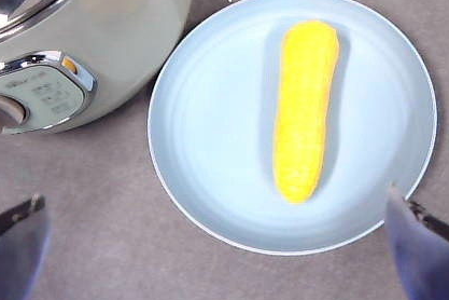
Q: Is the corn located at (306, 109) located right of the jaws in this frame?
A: Yes
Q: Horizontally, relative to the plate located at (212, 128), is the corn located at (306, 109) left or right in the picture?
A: Right
